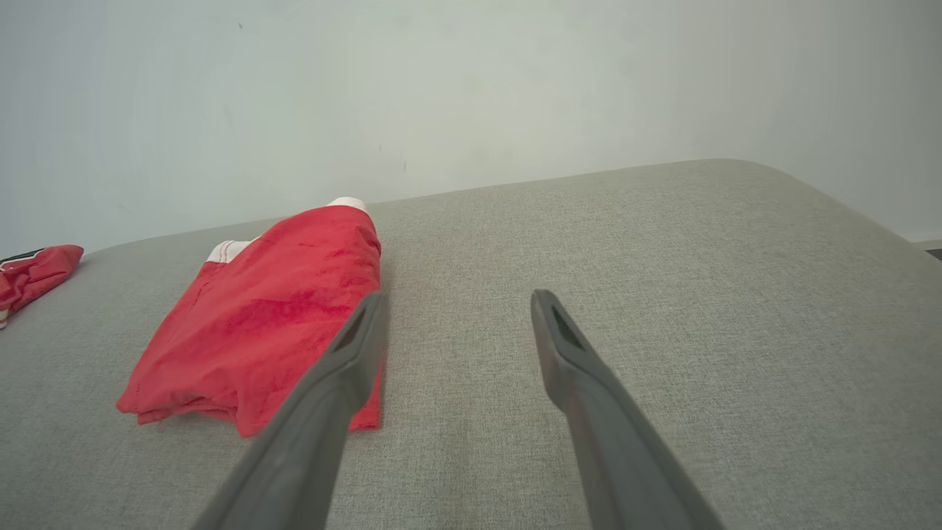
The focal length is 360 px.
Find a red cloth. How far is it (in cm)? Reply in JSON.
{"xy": [253, 322], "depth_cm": 22.4}
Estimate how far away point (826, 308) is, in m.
0.216
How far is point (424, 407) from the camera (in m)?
0.208
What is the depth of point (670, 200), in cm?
35.1
